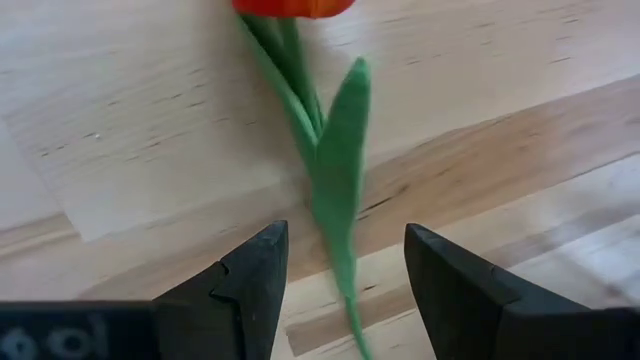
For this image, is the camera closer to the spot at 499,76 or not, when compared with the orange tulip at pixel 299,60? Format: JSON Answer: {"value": false}
